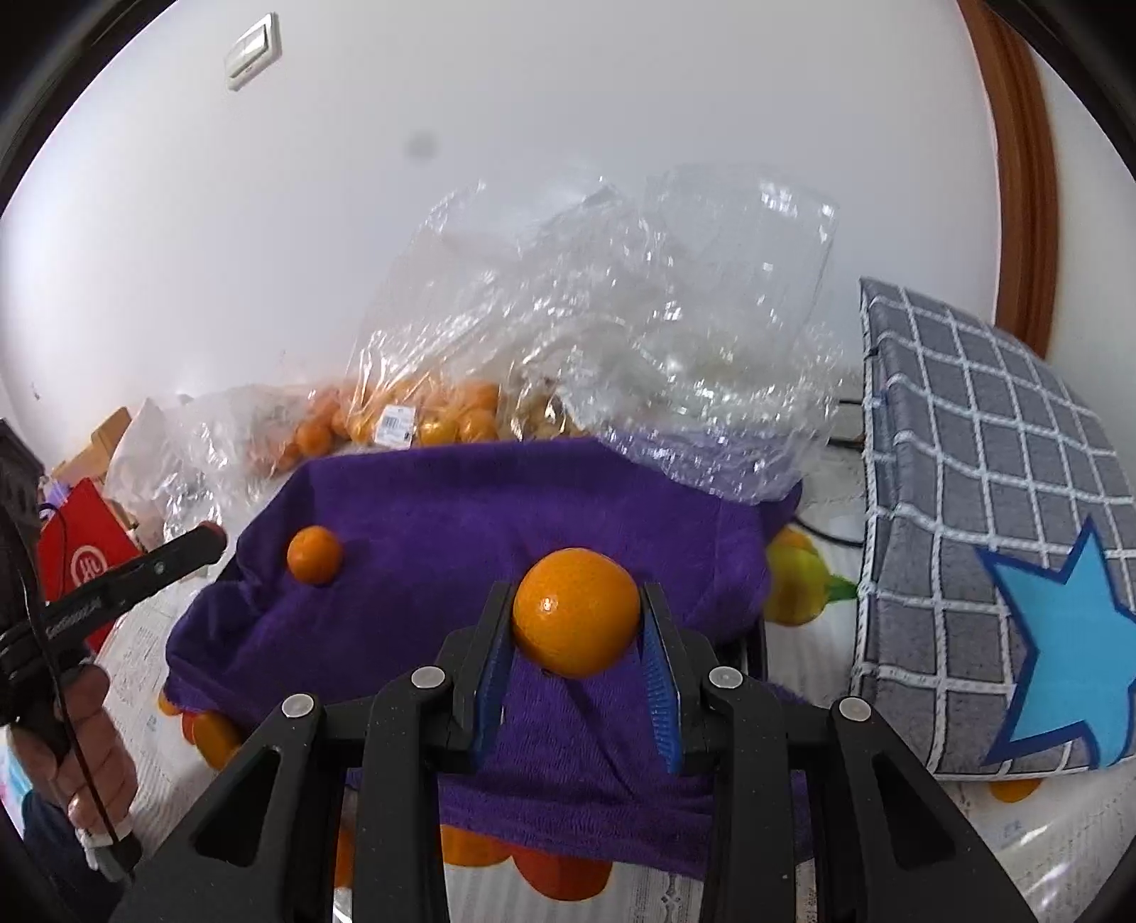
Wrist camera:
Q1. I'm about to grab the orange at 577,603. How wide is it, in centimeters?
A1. 3.1

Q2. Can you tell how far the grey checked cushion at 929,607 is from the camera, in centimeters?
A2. 14.4

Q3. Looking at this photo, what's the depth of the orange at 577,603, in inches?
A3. 3.9

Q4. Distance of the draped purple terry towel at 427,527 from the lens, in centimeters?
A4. 27.9

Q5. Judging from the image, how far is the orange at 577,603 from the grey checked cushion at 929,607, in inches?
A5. 6.6

